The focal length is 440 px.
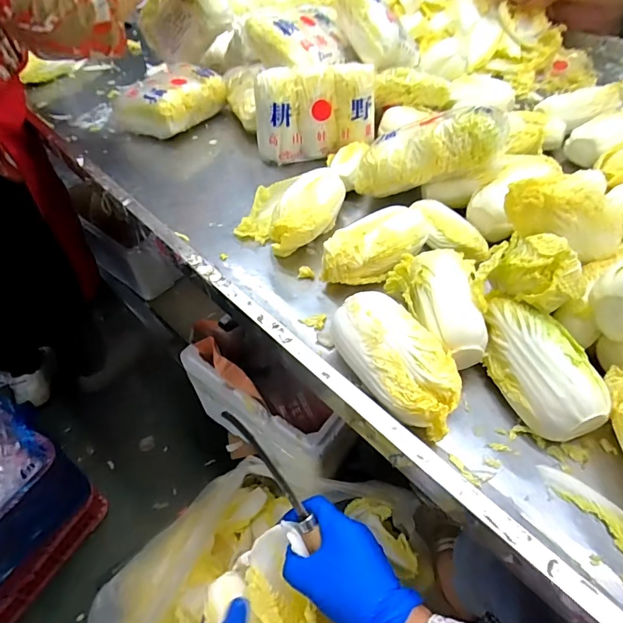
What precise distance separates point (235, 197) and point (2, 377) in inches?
29.40

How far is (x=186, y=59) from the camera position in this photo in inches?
34.44

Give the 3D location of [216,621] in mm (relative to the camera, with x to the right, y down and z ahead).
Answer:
(-86, 281, 401)

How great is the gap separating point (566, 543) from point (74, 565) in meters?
1.143

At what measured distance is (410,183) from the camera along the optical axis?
602 mm

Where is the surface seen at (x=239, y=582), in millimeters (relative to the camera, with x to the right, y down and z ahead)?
(-66, 250, 409)

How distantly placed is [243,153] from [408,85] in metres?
0.300

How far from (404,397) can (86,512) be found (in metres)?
1.033

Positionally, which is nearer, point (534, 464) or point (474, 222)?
point (534, 464)

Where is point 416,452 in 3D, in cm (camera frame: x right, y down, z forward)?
(9.0, 12.0, 37.7)

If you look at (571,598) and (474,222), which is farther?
(474,222)

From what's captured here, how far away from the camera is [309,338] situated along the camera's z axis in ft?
1.599

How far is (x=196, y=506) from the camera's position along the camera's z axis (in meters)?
0.892

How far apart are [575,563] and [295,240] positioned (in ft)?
1.384

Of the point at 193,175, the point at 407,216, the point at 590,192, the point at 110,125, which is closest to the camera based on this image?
the point at 590,192

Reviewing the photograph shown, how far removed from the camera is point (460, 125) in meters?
0.554

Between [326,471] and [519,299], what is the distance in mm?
592

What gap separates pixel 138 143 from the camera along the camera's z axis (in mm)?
799

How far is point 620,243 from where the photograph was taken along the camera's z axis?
0.497 m

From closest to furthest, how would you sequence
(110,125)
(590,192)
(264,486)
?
(590,192)
(110,125)
(264,486)

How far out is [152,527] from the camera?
1.132 m

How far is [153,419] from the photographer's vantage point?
1.301 meters

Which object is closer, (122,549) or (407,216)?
(407,216)
